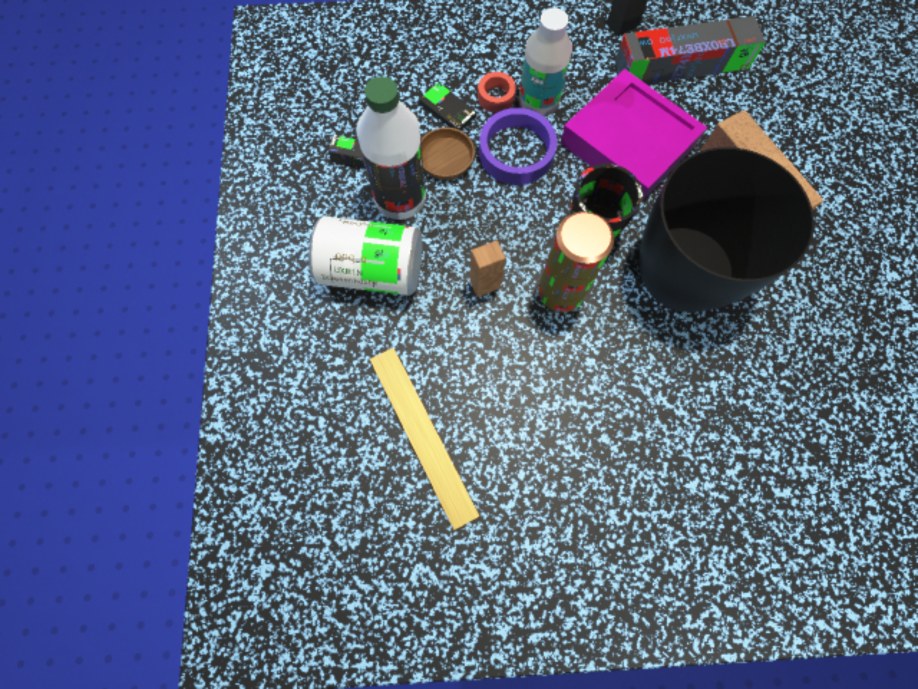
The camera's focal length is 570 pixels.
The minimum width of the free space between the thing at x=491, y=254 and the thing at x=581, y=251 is 4.2cm.
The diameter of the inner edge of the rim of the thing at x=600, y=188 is 6.2cm.
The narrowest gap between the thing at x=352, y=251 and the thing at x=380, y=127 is 3.2cm.
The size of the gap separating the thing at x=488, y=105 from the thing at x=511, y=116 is 1.6cm.
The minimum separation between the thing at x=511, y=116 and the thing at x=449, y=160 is 0.7cm.
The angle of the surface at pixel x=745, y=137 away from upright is 90°.
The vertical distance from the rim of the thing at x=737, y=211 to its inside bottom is 12.5cm.
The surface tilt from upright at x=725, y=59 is 0°.
